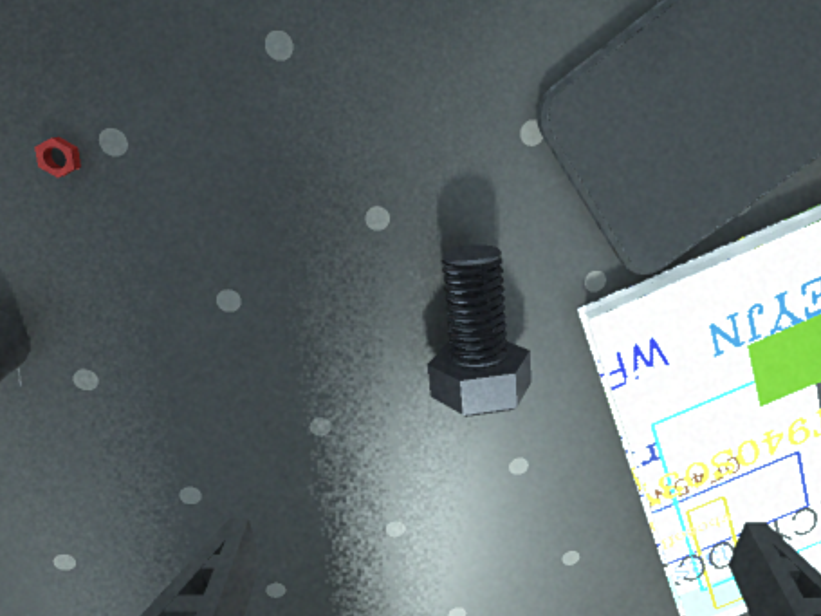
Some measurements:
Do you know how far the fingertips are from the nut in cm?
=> From the end effector fingertips to the nut it is 16.7 cm.
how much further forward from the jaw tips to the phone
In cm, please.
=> Projected onto the approach axis, the distance from the fingertips to the phone comes to 12.4 cm.
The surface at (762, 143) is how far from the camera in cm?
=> Looking through the camera, the surface at (762, 143) is about 19.8 cm away.
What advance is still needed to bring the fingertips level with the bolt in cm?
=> Looking down the gripper's axis, the fingertips are behind the bolt by 8.2 cm.
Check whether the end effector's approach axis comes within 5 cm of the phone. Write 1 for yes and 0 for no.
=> 0
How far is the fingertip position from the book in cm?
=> Distance from the claw tips to the book is estimated at 16.2 cm.
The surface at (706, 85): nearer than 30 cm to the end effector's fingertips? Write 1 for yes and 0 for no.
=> 1
